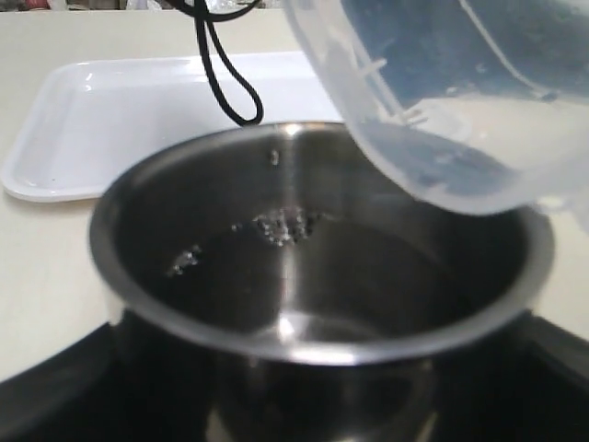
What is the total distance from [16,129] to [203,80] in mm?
144

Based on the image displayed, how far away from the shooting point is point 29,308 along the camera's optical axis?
174mm

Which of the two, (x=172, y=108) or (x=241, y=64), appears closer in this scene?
(x=172, y=108)

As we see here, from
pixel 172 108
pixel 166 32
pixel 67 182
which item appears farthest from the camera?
pixel 166 32

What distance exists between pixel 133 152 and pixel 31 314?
0.127 metres

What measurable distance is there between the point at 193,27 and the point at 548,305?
1.503 feet

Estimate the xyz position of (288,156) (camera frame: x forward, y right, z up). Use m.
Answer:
(0.121, -0.001, 0.012)

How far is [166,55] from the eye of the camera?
0.427 m

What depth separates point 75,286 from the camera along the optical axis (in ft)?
0.604

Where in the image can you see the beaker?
(460, 102)

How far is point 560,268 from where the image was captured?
20.8 centimetres

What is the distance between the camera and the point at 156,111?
12.77 inches

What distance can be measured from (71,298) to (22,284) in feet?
0.073

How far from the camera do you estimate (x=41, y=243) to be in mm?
204

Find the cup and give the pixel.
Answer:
(304, 277)

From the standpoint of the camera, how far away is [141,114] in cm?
31.9

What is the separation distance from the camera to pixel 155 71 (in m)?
0.372

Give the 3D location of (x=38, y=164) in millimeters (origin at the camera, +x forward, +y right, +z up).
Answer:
(249, -139, 21)

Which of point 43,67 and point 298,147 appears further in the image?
point 43,67
